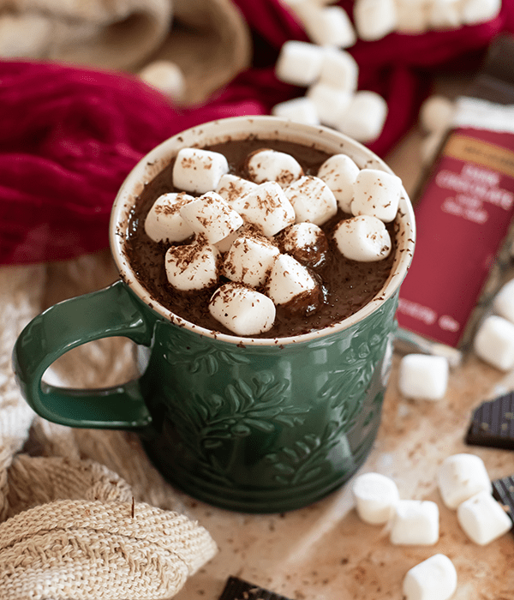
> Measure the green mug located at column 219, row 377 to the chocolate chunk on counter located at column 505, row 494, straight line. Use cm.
11.9 cm
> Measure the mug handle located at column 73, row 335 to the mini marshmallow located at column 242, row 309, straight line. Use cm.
5.1 cm
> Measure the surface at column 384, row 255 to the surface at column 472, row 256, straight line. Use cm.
11.7 cm
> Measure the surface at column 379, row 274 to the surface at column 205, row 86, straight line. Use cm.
20.1 cm
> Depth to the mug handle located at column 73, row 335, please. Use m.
0.311 m
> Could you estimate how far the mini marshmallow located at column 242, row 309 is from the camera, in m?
0.300 m
